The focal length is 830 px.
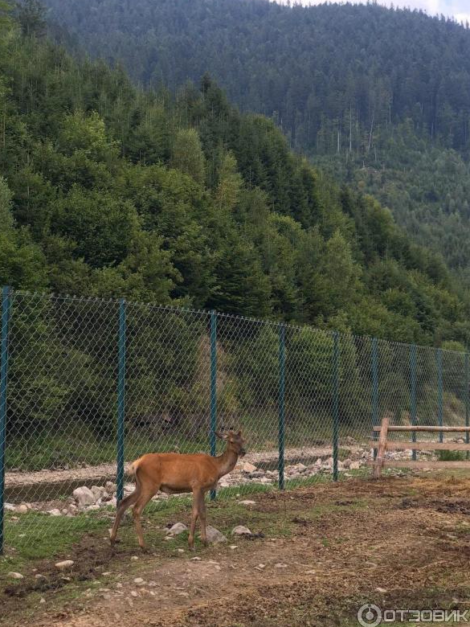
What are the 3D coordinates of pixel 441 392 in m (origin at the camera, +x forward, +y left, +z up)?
(22.78, -5.68, -2.18)

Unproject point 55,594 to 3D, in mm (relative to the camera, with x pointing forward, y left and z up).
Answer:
(6931, 1499, -2350)

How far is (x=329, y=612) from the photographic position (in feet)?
21.7

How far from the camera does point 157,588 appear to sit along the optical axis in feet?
23.4

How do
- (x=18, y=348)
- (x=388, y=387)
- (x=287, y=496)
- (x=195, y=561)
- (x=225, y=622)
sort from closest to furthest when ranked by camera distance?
(x=225, y=622), (x=195, y=561), (x=287, y=496), (x=18, y=348), (x=388, y=387)

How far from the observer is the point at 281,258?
191 ft

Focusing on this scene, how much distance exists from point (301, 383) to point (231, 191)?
4748cm

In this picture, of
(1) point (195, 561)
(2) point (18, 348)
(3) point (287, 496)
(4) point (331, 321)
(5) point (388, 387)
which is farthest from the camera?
(4) point (331, 321)

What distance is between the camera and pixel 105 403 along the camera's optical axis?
19.2m

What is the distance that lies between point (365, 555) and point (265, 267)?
44767mm

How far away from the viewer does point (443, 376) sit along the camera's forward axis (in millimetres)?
26783

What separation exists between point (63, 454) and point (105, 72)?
67.5 meters

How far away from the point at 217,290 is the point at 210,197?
1866 cm

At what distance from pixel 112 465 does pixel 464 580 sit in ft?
42.8

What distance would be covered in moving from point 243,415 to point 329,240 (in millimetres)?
51264

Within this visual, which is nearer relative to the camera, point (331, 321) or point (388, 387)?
point (388, 387)

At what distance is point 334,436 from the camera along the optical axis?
15399mm

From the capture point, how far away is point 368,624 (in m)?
6.40

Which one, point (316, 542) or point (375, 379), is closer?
point (316, 542)

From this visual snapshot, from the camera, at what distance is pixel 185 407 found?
64.5ft

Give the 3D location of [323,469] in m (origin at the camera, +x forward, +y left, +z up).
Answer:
(18.05, -1.93, -3.41)

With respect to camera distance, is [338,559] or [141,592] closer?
[141,592]

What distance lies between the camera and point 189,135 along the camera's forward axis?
65.6 meters
